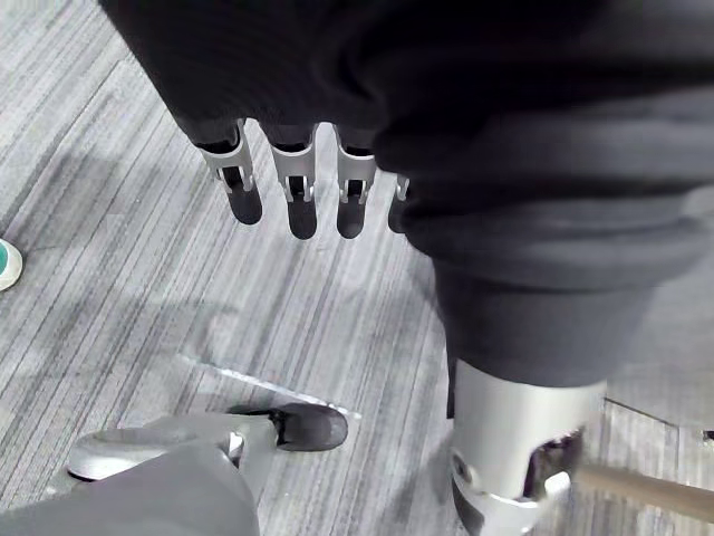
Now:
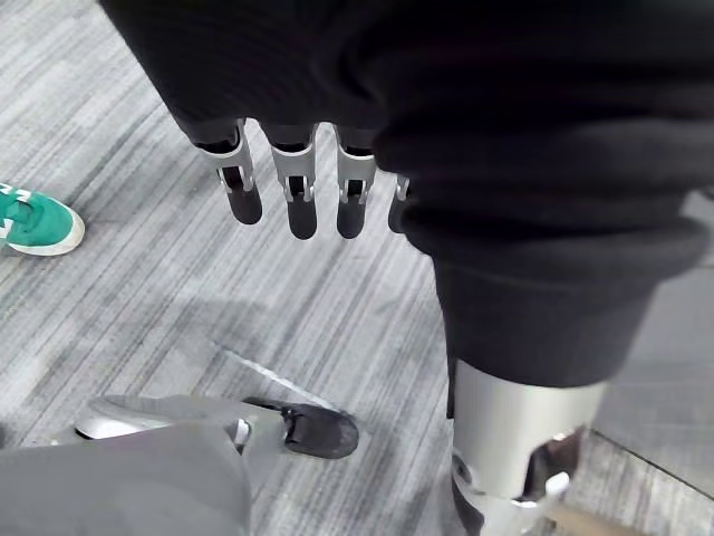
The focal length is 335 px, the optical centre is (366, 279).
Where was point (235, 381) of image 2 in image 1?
[217, 393]
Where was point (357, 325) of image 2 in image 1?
[331, 318]
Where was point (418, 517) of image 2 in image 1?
[412, 486]
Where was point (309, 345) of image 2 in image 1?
[286, 345]
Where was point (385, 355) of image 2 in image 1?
[362, 343]
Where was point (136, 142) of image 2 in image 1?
[63, 156]
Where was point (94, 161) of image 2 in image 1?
[19, 183]
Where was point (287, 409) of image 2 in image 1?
[274, 411]
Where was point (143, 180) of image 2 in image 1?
[78, 197]
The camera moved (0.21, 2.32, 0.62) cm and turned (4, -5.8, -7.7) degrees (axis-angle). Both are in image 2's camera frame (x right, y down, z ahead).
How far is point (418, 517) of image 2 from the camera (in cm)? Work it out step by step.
In image 1: (412, 486)
Lens distortion: small
With the camera's turn undone = (412, 486) rotated by (-4, 5.8, 7.7) degrees = (418, 530)
Parallax in y = 530 - 517 = 13 px
Pixels from centre = 530 - 279 = 251 px
Depth = (focal length · move down - pixels from centre · move ahead) / parallax = (335 · 2.32 - 251 · 0.62) / 13 = (777.2 - 155.62) / 13 = 621.58 / 13 = 47.8 cm
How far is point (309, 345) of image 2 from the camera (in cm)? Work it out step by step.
In image 1: (286, 345)
Lens distortion: small
With the camera's turn undone = (286, 345) rotated by (-4, 5.8, 7.7) degrees = (311, 359)
Parallax in y = 359 - 345 = 14 px
Pixels from centre = 359 - 279 = 80 px
Depth = (focal length · move down - pixels from centre · move ahead) / parallax = (335 · 2.32 - 80 · 0.62) / 14 = (777.2 - 49.6) / 14 = 727.6 / 14 = 52.0 cm
